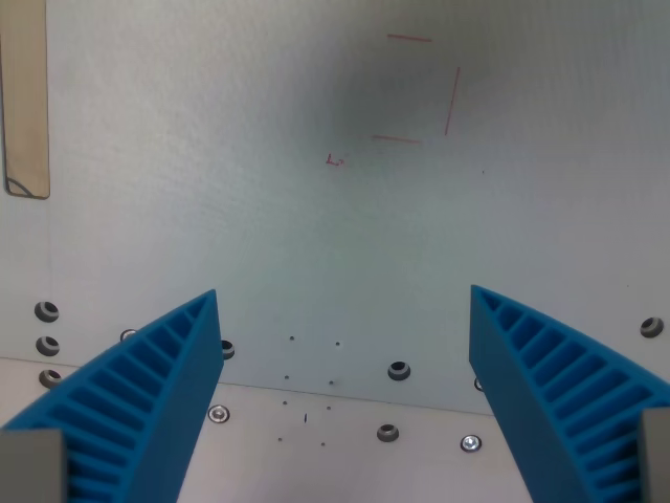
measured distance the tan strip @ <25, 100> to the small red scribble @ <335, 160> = 209 millimetres
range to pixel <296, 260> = 470 millimetres
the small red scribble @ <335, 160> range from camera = 441 millimetres
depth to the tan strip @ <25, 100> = 424 millimetres
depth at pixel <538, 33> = 409 millimetres
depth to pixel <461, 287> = 479 millimetres
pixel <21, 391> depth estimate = 514 millimetres
